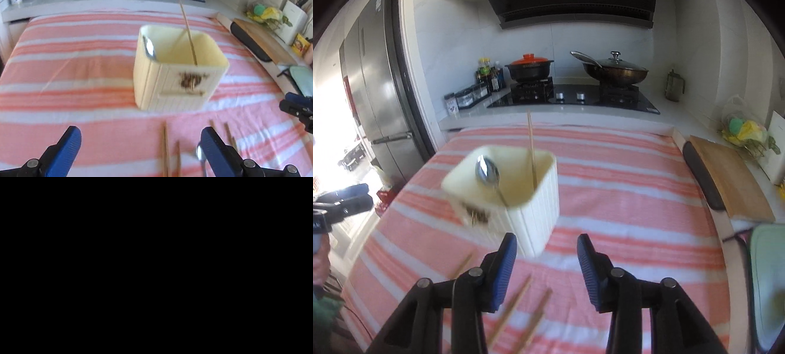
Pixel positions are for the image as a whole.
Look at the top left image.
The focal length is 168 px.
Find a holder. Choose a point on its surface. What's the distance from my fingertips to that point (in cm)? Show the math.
Where the fingertips would meet: pixel (139, 126), depth ≈ 13.1 cm
Holder: pixel (179, 69), depth ≈ 25.4 cm
Ahead = object depth - fingertip depth = 25.4 - 13.1 = 12.3 cm
Right of the fingertips ≈ 6.2 cm
Down from the fingertips ≈ -5.6 cm
Straight-line distance = √(ahead² + right² + down²) = √(12.3² + 6.2² + (-5.6)²) = 14.9 cm
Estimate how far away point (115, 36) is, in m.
0.504
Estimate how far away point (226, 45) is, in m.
0.582
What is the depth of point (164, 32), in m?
0.341
